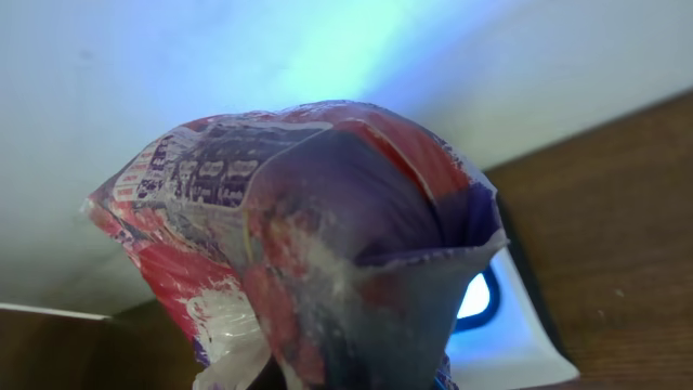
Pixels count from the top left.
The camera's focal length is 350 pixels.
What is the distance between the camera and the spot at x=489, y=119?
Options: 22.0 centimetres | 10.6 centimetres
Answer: 22.0 centimetres
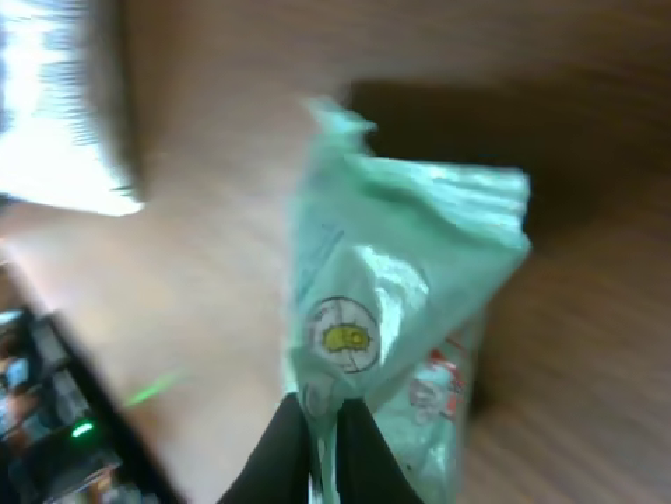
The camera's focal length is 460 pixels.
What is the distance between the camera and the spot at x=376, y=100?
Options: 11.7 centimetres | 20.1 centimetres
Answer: 11.7 centimetres
